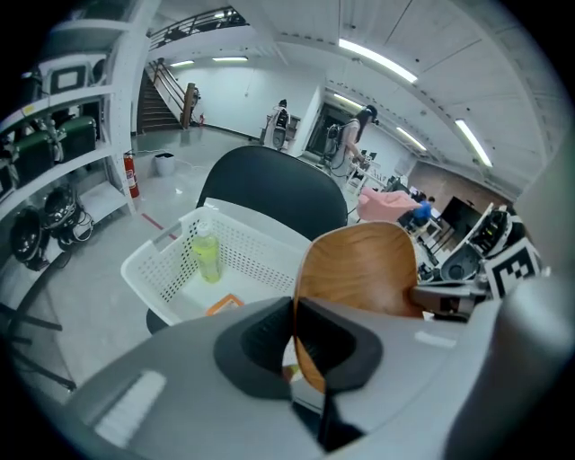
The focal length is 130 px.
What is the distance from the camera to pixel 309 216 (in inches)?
14.48

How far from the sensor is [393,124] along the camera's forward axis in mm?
3151

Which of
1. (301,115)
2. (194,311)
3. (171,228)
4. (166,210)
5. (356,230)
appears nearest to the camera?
(356,230)

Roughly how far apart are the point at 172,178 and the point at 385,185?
155.45 inches

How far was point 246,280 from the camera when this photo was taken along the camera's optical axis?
0.426 m

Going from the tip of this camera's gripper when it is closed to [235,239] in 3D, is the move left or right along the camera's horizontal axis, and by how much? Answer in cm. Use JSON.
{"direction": "left", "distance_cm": 16.2}

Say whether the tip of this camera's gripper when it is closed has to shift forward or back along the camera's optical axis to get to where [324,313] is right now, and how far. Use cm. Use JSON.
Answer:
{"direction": "back", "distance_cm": 3.6}

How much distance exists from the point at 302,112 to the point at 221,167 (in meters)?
3.961

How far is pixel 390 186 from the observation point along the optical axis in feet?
8.547

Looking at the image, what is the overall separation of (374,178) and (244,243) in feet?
10.775

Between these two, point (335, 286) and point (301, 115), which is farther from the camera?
point (301, 115)

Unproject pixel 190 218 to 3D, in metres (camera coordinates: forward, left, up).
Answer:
(0.289, 0.250, 0.026)

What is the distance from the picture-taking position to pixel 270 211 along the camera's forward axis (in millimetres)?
381

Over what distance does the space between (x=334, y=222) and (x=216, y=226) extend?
32.4cm

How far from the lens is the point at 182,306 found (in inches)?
11.29

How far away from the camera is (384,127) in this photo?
12.007 ft

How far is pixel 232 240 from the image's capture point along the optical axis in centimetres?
36.0

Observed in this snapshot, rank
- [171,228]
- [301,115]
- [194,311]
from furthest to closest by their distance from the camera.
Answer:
1. [301,115]
2. [194,311]
3. [171,228]

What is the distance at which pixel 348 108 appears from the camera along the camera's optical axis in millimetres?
3774

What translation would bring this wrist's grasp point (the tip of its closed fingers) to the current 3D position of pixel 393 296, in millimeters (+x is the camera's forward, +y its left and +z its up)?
(70, -161, -58)

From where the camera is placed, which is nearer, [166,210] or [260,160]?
[260,160]

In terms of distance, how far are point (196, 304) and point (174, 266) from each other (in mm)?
128

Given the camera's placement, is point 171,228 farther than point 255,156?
No

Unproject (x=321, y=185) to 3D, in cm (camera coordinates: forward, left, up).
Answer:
(35.0, -7.9, 11.8)

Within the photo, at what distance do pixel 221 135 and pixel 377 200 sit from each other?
432.6 cm

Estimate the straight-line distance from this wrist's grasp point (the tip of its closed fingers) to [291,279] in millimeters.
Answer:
281

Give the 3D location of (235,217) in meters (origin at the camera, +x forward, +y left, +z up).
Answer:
(0.396, 0.172, 0.035)
